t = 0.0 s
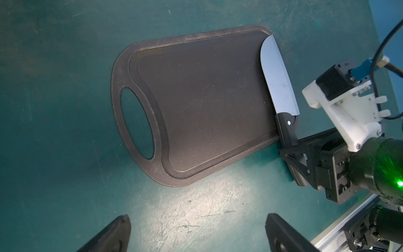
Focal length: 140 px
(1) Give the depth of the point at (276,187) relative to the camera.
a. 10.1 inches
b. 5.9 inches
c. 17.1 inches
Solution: a
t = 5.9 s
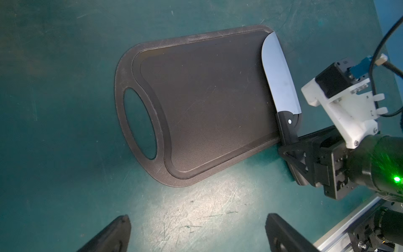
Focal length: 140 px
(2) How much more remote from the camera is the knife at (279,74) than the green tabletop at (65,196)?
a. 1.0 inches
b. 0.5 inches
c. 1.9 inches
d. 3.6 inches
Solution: d
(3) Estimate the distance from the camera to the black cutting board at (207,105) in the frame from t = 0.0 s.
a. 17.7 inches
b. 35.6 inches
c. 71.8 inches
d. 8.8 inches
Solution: d
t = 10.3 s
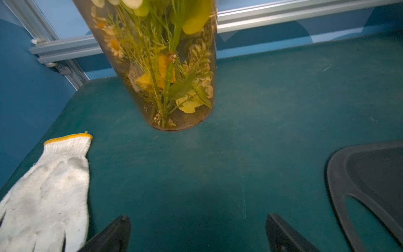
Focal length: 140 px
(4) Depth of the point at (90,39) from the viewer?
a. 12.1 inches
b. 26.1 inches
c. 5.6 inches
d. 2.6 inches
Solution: a
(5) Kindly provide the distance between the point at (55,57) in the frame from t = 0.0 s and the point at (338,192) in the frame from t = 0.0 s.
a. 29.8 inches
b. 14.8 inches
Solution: b
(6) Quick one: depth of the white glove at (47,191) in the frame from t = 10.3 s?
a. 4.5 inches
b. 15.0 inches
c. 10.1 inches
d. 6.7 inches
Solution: d
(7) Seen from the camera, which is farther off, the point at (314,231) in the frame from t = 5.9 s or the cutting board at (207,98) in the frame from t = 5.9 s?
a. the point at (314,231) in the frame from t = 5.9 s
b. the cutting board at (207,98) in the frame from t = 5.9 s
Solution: a
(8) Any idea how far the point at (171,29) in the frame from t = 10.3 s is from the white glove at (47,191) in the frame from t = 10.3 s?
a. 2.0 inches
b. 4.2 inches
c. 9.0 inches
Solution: c
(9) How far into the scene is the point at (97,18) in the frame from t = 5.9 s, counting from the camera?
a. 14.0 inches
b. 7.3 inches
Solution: b
